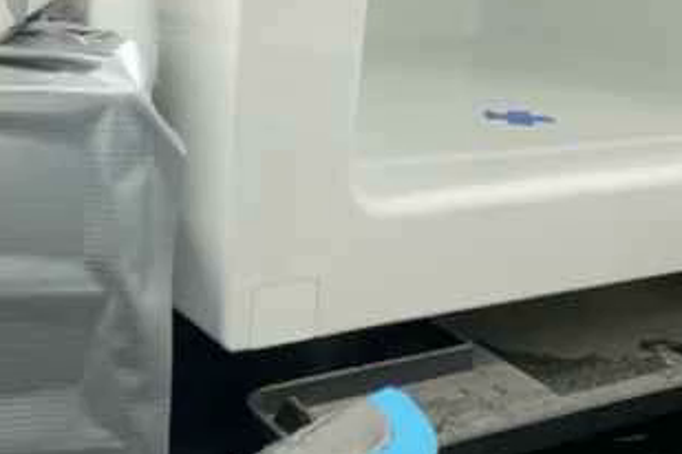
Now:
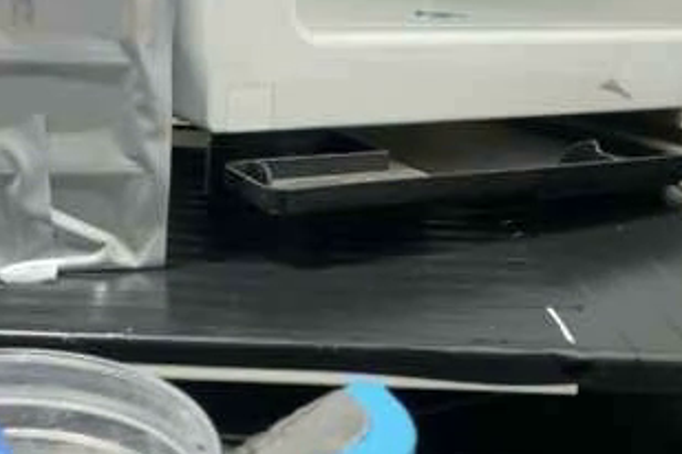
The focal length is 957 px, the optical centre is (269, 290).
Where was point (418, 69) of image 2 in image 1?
[517, 233]
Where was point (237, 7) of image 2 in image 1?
[268, 176]
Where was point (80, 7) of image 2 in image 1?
[24, 215]
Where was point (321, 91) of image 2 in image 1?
[384, 277]
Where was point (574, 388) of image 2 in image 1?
out of view
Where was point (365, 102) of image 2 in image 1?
[444, 285]
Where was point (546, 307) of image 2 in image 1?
out of view
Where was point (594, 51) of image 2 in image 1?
out of view
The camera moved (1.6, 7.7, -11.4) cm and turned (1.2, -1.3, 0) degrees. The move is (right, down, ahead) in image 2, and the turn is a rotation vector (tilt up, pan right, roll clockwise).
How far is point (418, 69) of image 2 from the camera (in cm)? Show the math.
In image 1: (517, 233)
Lens distortion: small
Corrected for the turn = (517, 233) rotated by (-1.2, 1.3, 0) degrees = (540, 253)
Disparity in y = 253 − 69 = 184 px
Pixels from centre = 253 − 290 = -37 px
Depth = (focal length × move down − pixels from centre × move ahead) / disparity = (957 × 7.7 − (-37) × (-11.4)) / 184 = (7368.9 − 421.8) / 184 = 6947.1 / 184 = 37.8 cm
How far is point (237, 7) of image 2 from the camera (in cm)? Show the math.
In image 1: (268, 176)
Lens distortion: small
Corrected for the turn = (268, 176) rotated by (-1.2, 1.3, 0) degrees = (290, 196)
Disparity in y = 196 − 7 = 189 px
Pixels from centre = 196 − 290 = -94 px
Depth = (focal length × move down − pixels from centre × move ahead) / disparity = (957 × 7.7 − (-94) × (-11.4)) / 189 = (7368.9 − 1071.6) / 189 = 6297.3 / 189 = 33.3 cm
